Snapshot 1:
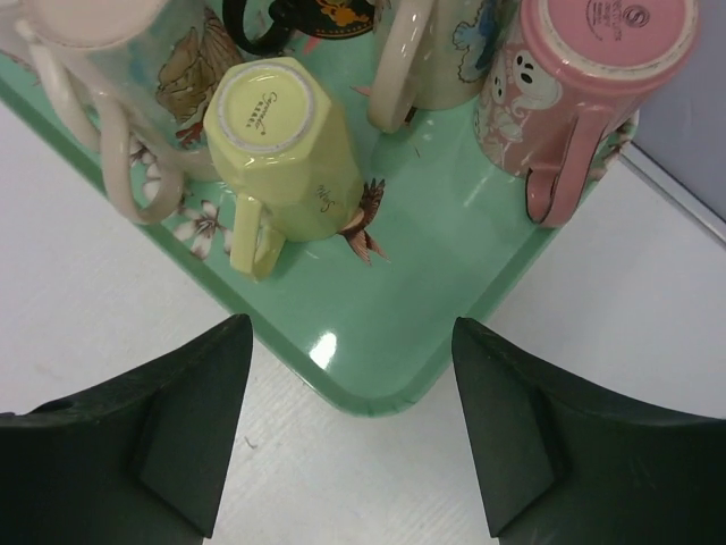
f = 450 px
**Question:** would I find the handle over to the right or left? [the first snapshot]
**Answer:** Right.

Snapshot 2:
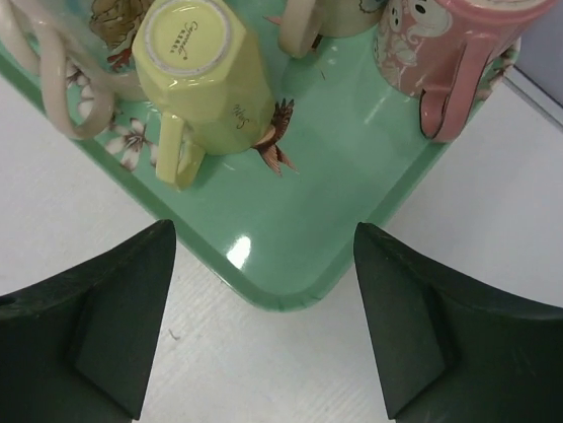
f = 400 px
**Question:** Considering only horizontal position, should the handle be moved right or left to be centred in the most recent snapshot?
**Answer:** Left.

